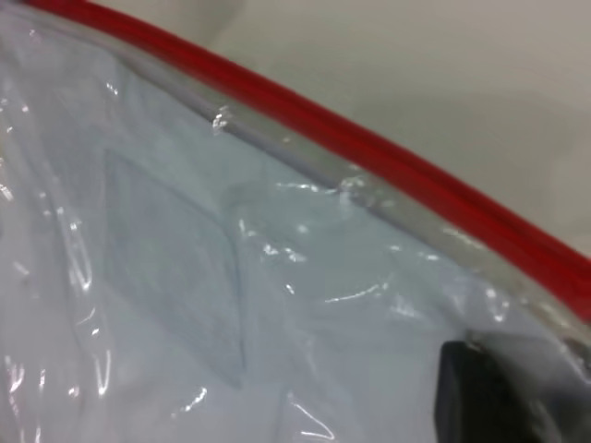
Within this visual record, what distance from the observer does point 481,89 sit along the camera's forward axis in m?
0.258

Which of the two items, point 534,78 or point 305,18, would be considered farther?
point 305,18

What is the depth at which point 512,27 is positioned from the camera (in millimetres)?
263

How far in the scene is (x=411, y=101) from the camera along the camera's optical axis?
0.886ft

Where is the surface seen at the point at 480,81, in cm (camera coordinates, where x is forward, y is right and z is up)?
(26.0, 8.7, 6.7)

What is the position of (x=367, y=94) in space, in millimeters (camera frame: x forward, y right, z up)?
(281, 38, 66)

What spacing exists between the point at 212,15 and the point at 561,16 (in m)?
0.194

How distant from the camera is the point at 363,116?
0.911 feet

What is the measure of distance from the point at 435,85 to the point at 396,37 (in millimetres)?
37

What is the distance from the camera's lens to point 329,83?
0.293 meters

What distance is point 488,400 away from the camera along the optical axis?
0.098 metres

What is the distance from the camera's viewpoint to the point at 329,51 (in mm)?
300

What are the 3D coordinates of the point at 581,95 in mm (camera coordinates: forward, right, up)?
(240, 123, 55)

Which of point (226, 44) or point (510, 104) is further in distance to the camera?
point (226, 44)

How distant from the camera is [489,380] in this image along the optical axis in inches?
4.11

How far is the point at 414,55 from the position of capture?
27.9 cm

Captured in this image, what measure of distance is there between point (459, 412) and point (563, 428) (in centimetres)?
3.5

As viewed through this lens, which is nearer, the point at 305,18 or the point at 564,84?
the point at 564,84

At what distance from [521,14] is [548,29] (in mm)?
16

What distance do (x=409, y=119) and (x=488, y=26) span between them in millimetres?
58

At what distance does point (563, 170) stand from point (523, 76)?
0.050 m
